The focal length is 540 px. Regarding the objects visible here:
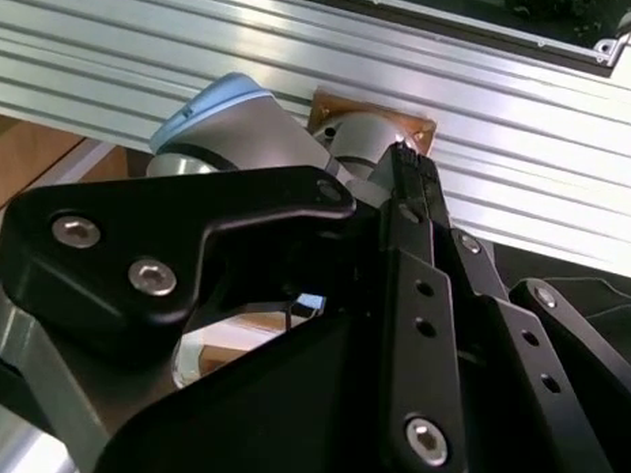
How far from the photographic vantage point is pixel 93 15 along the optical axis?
0.675 m

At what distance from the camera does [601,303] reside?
1889mm

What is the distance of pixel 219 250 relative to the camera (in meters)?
0.096

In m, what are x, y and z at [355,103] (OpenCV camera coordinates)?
(0.051, -0.166, 0.667)

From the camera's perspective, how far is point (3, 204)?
1.326 m

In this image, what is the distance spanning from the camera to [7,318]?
8.1 cm

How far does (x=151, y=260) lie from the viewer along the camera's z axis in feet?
0.263

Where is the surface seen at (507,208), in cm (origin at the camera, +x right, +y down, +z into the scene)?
(26.3, -3.8, 71.7)

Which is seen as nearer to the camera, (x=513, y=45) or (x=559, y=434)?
(x=559, y=434)

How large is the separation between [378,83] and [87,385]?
622 mm

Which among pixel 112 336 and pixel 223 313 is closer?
pixel 112 336

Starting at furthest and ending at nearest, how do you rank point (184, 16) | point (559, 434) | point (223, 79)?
point (184, 16)
point (223, 79)
point (559, 434)

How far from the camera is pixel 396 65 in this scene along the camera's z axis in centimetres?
63.0

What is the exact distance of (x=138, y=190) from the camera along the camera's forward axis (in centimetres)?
9.2

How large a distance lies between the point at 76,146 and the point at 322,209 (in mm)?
1633

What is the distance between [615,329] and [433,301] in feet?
7.163

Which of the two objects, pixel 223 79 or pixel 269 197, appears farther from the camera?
pixel 223 79

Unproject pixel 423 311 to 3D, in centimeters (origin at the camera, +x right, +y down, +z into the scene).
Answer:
(1.8, 1.2, 8.7)

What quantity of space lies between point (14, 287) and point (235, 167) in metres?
0.377

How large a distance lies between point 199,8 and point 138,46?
0.104 metres

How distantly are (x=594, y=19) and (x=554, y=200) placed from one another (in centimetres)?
27.9

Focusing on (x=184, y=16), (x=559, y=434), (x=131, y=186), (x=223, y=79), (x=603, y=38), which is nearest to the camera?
(x=559, y=434)

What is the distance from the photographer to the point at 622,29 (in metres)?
0.407
